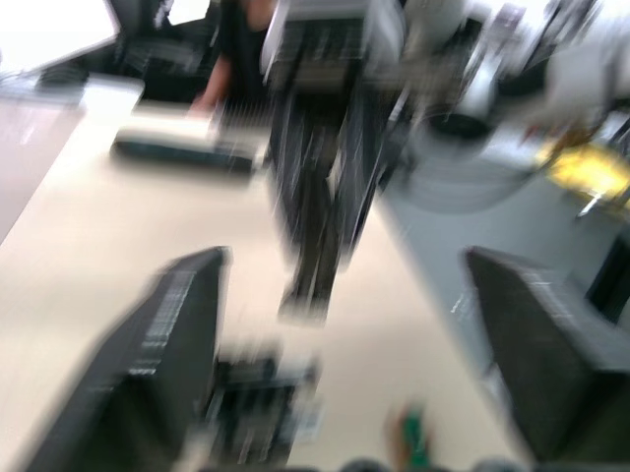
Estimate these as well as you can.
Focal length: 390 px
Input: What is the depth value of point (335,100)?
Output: 141mm from the camera.
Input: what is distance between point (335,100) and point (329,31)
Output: Roughly 24mm.
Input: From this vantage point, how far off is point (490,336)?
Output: The depth is 88mm.
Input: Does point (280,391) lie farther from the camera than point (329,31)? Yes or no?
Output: yes
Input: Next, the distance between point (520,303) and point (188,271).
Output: Straight line: 66mm.
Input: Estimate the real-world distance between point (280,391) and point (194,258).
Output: About 125mm, straight-line.
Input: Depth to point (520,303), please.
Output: Approximately 75mm.
